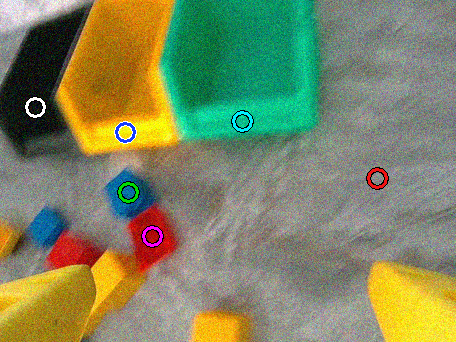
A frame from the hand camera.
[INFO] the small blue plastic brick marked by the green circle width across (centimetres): 3.9
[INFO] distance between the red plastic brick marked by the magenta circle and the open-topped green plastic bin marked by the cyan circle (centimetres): 12.6
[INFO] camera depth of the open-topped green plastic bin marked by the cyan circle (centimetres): 23.1
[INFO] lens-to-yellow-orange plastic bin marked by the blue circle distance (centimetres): 27.6
